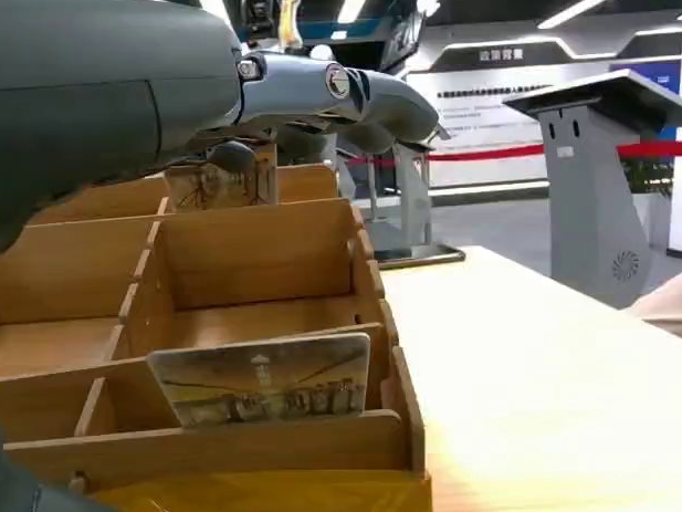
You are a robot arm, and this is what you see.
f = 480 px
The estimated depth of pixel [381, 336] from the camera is 17cm.
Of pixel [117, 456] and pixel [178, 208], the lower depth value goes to pixel [117, 456].
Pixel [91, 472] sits 13cm from the camera.
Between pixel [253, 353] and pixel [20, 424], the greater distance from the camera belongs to pixel [20, 424].
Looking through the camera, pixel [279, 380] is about 12cm away.
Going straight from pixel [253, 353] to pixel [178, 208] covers 14cm.
